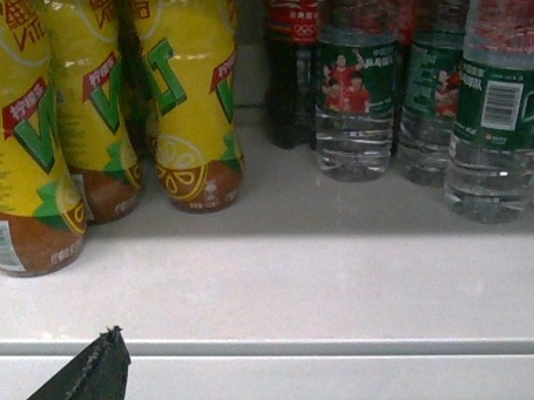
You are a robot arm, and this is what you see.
### Sideways, where's the cola bottle at (292,26) compared to the fingertips? Tell me briefly.
It comes to 0.5 inches left.

